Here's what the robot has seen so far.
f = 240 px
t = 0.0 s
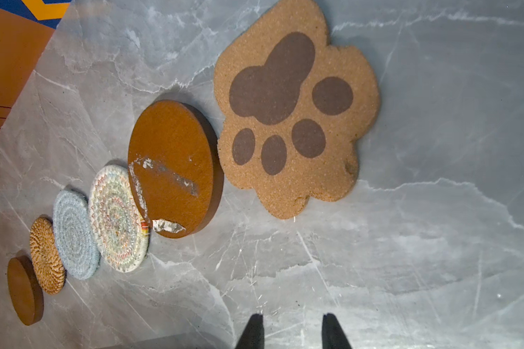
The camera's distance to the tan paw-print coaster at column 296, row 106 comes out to 147 mm.
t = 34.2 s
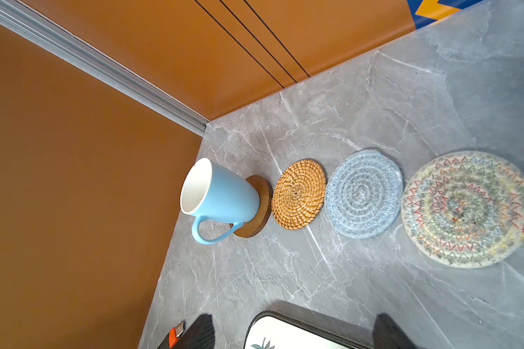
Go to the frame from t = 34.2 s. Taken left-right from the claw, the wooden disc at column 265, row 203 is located 48 mm to the left.
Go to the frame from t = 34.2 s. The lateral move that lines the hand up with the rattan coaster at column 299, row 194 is 7 mm to the right.
